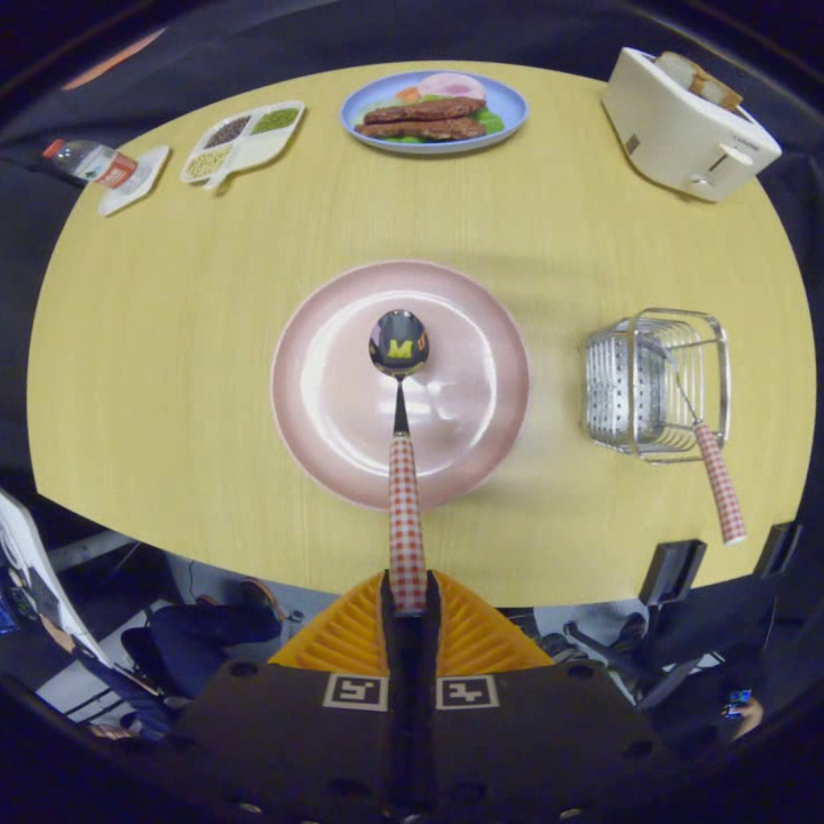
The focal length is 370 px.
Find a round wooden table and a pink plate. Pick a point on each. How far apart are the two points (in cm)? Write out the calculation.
Round wooden table: at (174, 343), depth ≈ 30.8 cm
Pink plate: at (322, 445), depth ≈ 29.3 cm
Offset in the image plane ≈ 20.8 cm
Depth offset = 30.8 - 29.3 = 1.5 cm
Straight-line distance = sqrt(offset in the image plane^2 + depth offset^2) = sqrt(20.8^2 + 1.5^2) = 20.9 cm
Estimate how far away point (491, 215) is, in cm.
27.5
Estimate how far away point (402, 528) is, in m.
0.141
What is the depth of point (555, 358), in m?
0.280
